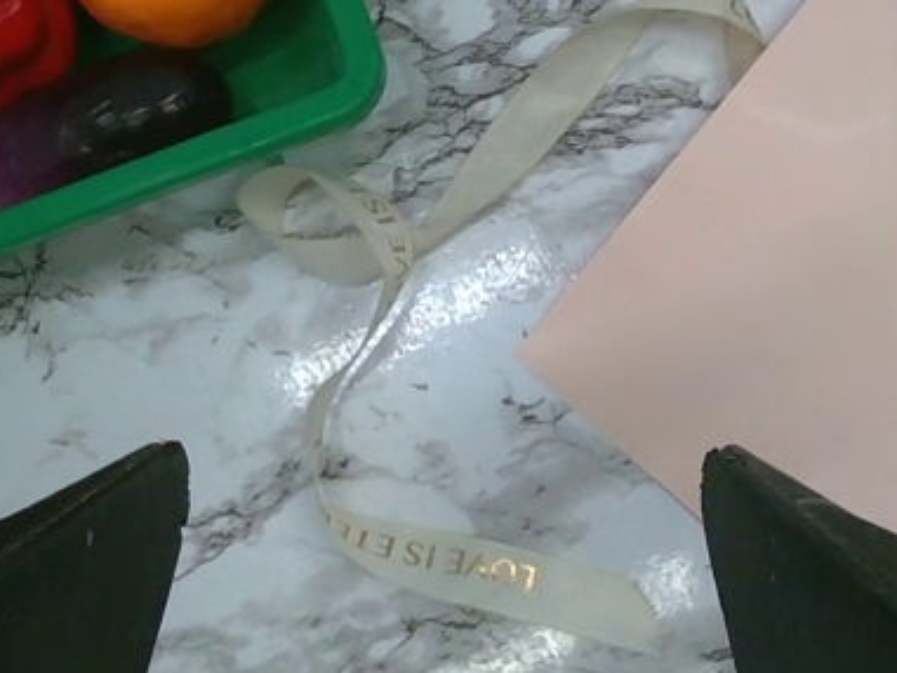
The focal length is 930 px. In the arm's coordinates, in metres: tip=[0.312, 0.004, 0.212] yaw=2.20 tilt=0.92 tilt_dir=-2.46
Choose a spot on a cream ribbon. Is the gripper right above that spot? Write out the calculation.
Cream ribbon: pixel (460, 568)
Where the gripper would land: (495, 423)
Error right in the image ~ -0.013 m
Error up in the image ~ -0.054 m
Image right, in the arm's axes = (cos(yaw), sin(yaw)) = (cos(2.20), sin(2.20)) = (-0.589, 0.808)
Image up, in the arm's axes = (-sin(yaw), cos(yaw)) = (-0.808, -0.589)
Move = error right * image right + error up * image up = -0.013 * (-0.589, 0.808) + (-0.054) * (-0.808, -0.589) = (0.051, 0.021) m
Goal = tip + move = (0.312, 0.004) + (0.051, 0.021) = (0.363, 0.025) m
Distance to move = sqrt(0.051**2 + 0.021**2) = 0.055 m
Lined up (within 0.02 m)? 0.055 >= 0.02, so no
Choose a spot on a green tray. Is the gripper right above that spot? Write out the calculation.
Green tray: pixel (302, 69)
Where the gripper would land: (495, 423)
Error right in the image ~ -0.071 m
Error up in the image ~ 0.132 m
Image right, in the arm's axes = (cos(yaw), sin(yaw)) = (cos(2.20), sin(2.20)) = (-0.589, 0.808)
Image up, in the arm's axes = (-sin(yaw), cos(yaw)) = (-0.808, -0.589)
Move = error right * image right + error up * image up = -0.071 * (-0.589, 0.808) + 0.132 * (-0.808, -0.589) = (-0.065, -0.135) m
Goal = tip + move = (0.312, 0.004) + (-0.065, -0.135) = (0.247, -0.131) m
Distance to move = sqrt((-0.065)**2 + (-0.135)**2) = 0.150 m
Lined up (within 0.02 m)? 0.150 >= 0.02, so no
